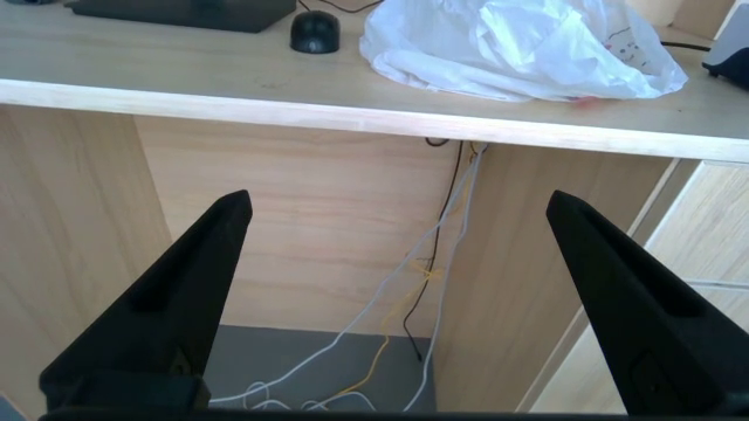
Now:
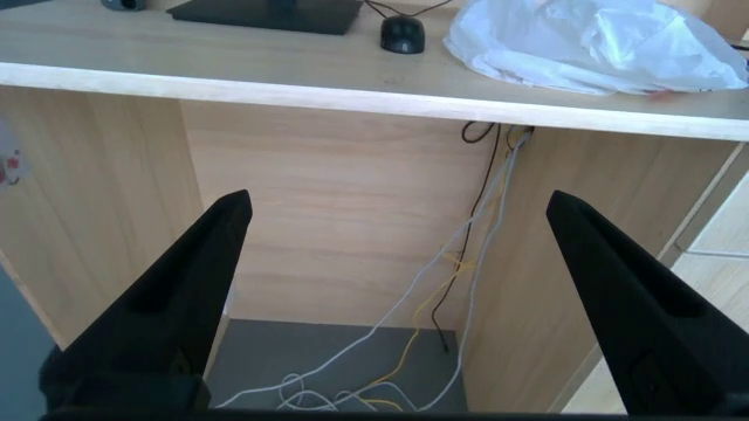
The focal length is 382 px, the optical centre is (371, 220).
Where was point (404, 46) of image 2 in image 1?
[311, 44]
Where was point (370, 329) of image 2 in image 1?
[336, 335]
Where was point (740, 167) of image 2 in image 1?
[675, 185]
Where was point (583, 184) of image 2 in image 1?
[536, 194]
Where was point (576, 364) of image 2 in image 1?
[525, 388]
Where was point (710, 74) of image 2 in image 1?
[613, 81]
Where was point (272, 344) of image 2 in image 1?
[239, 349]
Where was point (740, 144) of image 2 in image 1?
[674, 160]
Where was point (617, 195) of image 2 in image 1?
hidden
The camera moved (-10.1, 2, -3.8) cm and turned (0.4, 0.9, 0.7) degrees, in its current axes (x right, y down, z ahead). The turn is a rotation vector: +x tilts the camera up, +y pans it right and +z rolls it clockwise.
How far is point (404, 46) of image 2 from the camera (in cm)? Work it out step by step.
Match in image 1: (311, 44)
Lens distortion: small
Corrected for the turn = (311, 44) rotated by (-0.4, -0.9, -0.7) degrees = (303, 48)
Shift in x = 303 − 404 = -101 px
Pixels from centre = 303 − 371 = -68 px
Depth = (focal length × move right − pixels from centre × move ahead) ÷ shift = (382 × (-10.1) − (-68) × (-3.8)) ÷ (-101) = (-3858.2 − 258.4) ÷ (-101) = -4116.6 ÷ (-101) = 40.8 cm
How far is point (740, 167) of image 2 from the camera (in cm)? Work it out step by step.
Match in image 1: (675, 185)
Lens distortion: small
Corrected for the turn = (675, 185) rotated by (-0.4, -0.9, -0.7) degrees = (665, 184)
Shift in x = 665 − 740 = -75 px
Pixels from centre = 665 − 371 = 294 px
Depth = (focal length × move right − pixels from centre × move ahead) ÷ shift = (382 × (-10.1) − 294 × (-3.8)) ÷ (-75) = (-3858.2 − (-1117.2)) ÷ (-75) = -2741 ÷ (-75) = 36.5 cm
